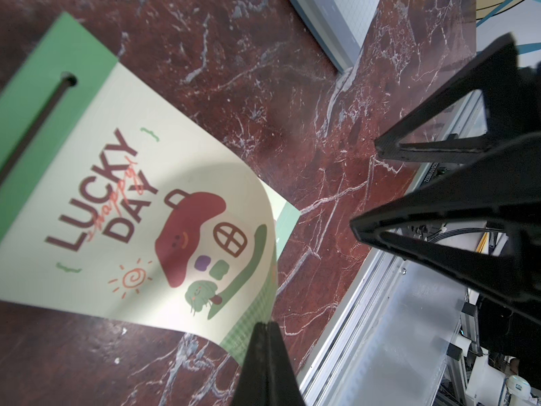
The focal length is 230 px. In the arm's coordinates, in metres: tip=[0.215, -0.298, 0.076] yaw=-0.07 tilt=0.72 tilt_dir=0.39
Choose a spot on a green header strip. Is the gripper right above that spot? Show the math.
Green header strip: pixel (70, 51)
Where the gripper would land: (212, 281)
Offset right in the image ≈ -0.053 m
Offset up in the image ≈ 0.106 m
Image right, in the arm's axes = (cos(yaw), sin(yaw)) = (cos(-0.07), sin(-0.07)) = (0.998, -0.070)
Image up, in the arm's axes = (-sin(yaw), cos(yaw)) = (0.070, 0.998)
Move = offset right · image right + offset up · image up = -0.053 · (0.998, -0.070) + 0.106 · (0.070, 0.998) = (-0.045, 0.109) m
Goal = tip + move = (0.215, -0.298) + (-0.045, 0.109) = (0.170, -0.189) m
Length of the move = √((-0.045)² + 0.109²) = 0.118 m
Lined up (within 0.02 m)? 0.118 ≥ 0.02, so no
